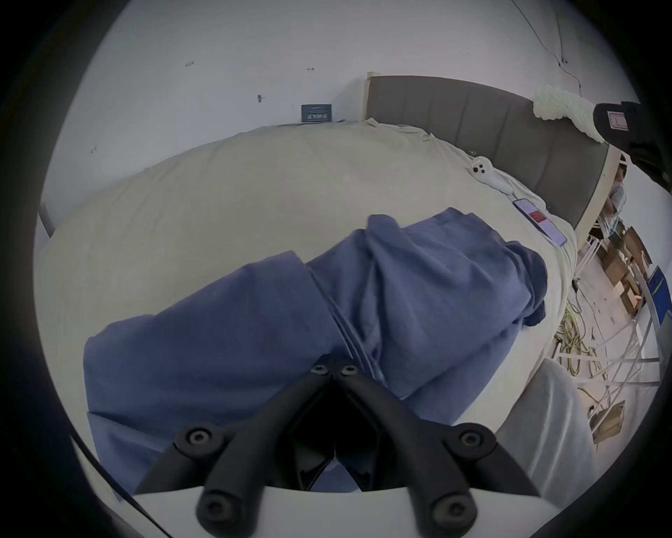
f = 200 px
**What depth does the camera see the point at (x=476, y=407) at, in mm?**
102

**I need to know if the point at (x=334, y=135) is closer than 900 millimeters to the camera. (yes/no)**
yes

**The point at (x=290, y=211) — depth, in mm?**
240

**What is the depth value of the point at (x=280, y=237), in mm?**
207

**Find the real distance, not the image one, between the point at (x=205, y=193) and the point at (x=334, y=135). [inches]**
18.1

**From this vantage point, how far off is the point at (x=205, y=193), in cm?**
27.5

